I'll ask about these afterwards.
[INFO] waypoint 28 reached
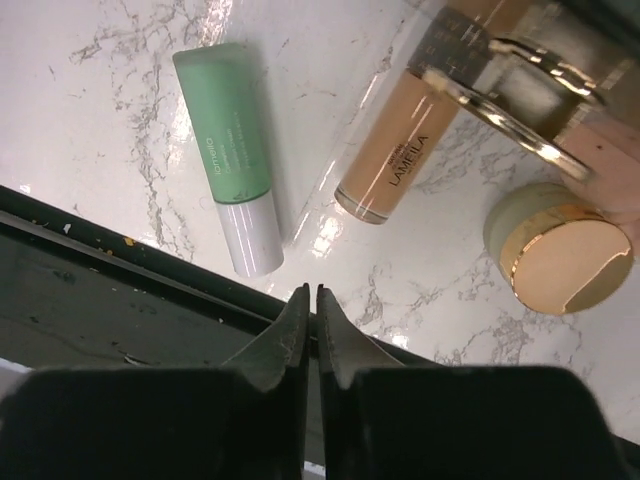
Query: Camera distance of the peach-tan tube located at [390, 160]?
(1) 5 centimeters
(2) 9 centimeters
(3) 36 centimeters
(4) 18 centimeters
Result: 4
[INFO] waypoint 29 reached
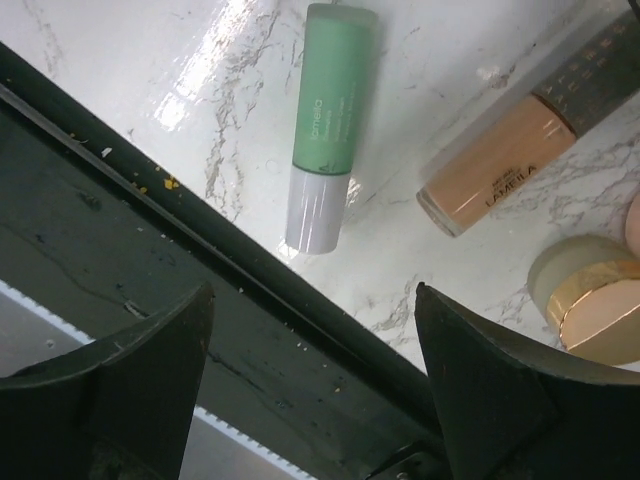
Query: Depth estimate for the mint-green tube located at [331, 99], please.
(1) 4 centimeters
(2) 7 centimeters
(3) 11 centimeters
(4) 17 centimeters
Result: 4
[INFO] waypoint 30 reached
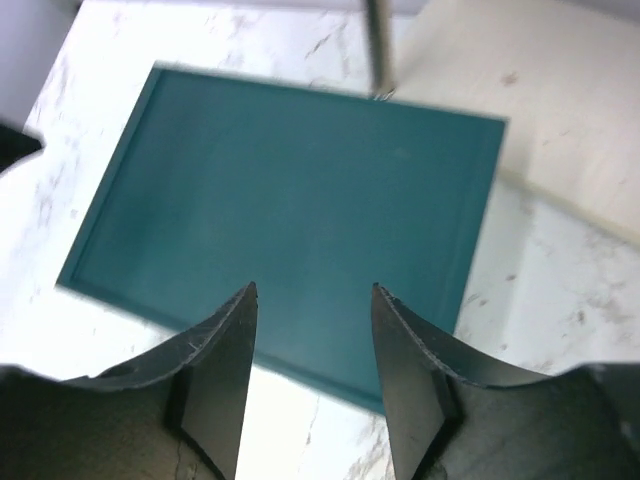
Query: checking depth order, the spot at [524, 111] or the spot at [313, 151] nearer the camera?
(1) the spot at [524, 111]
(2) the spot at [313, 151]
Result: 2
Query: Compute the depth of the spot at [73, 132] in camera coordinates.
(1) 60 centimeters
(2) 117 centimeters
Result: 1
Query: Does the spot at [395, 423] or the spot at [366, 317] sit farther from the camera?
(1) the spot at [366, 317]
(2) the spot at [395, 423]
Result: 1
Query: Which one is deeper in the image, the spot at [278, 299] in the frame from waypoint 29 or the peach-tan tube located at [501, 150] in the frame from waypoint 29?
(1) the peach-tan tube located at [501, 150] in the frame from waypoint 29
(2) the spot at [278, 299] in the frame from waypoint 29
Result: 2
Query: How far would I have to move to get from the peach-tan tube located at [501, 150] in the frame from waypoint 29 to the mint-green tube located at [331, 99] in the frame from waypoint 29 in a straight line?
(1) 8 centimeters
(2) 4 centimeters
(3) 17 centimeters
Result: 1
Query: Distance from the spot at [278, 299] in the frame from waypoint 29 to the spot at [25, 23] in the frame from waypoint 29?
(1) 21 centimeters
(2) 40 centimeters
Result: 1
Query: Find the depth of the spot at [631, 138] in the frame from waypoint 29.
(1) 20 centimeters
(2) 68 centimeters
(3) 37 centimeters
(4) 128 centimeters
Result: 1
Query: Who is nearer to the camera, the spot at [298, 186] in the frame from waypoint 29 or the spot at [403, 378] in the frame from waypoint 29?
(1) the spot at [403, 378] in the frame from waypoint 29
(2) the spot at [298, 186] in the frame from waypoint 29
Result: 2
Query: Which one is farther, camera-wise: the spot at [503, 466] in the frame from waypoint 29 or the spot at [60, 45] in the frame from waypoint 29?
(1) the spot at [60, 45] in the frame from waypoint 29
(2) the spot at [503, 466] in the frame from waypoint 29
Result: 1
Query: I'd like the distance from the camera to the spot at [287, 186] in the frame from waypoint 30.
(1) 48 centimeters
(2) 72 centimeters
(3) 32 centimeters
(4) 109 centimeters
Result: 3
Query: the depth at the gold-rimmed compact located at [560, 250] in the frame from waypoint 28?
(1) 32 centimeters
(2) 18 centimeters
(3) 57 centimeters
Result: 2
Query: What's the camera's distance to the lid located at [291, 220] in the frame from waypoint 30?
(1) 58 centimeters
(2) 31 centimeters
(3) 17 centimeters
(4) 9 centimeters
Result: 2
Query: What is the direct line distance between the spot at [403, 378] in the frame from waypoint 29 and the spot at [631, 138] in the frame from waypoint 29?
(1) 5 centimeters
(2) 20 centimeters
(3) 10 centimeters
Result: 2
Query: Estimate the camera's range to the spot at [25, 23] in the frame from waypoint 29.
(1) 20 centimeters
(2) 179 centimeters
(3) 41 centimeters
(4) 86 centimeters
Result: 1
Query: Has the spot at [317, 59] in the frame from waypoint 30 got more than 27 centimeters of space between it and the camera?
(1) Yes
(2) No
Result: 1
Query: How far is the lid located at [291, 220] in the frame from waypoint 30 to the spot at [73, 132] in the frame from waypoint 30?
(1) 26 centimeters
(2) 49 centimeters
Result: 2
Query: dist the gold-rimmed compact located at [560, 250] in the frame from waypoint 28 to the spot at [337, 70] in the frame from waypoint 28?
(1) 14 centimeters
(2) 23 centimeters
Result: 1
